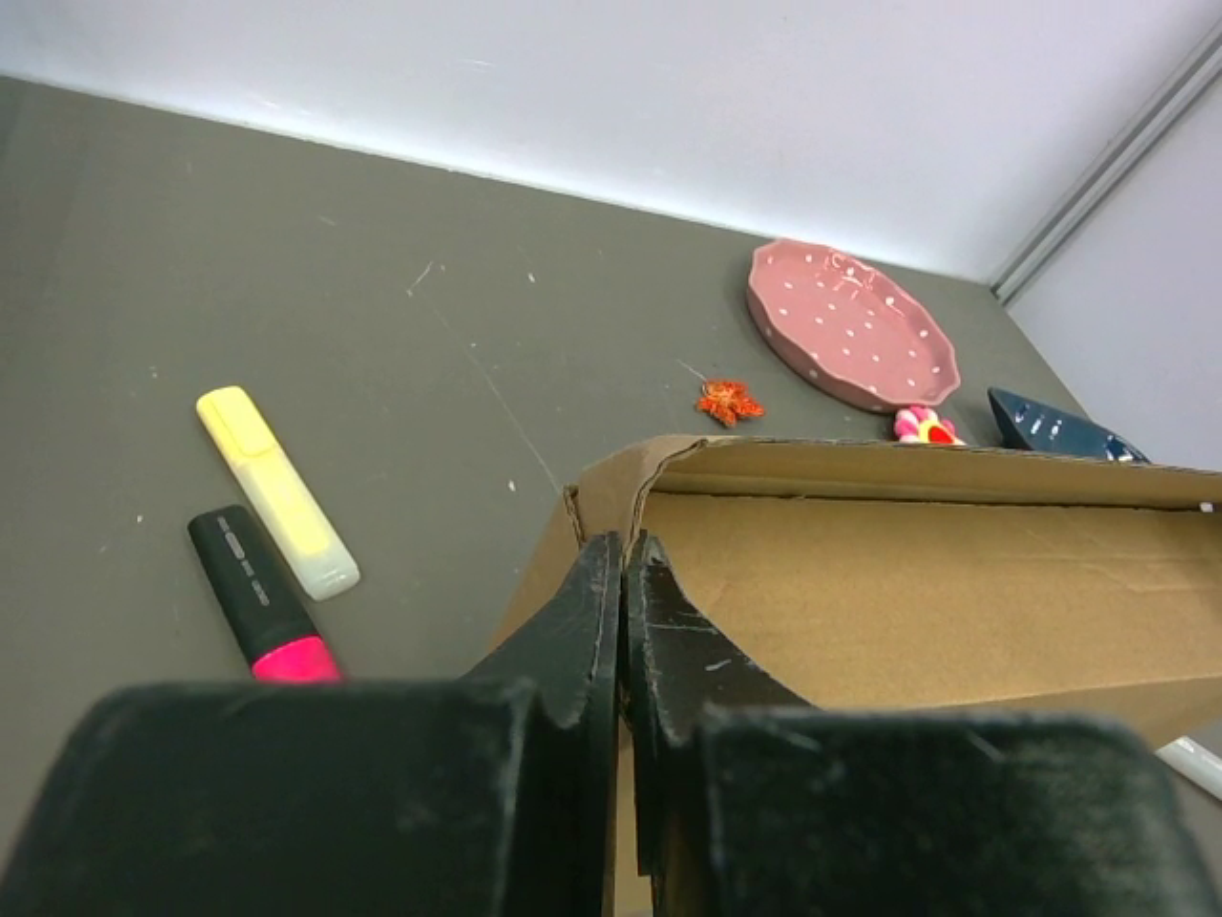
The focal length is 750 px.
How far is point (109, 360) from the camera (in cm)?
35.3
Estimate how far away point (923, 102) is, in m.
0.656
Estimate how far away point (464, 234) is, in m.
0.522
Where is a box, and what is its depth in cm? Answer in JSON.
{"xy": [884, 574], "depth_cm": 19.7}
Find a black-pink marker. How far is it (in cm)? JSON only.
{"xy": [281, 644], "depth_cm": 28.5}
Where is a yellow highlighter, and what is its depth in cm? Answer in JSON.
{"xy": [316, 554], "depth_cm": 31.8}
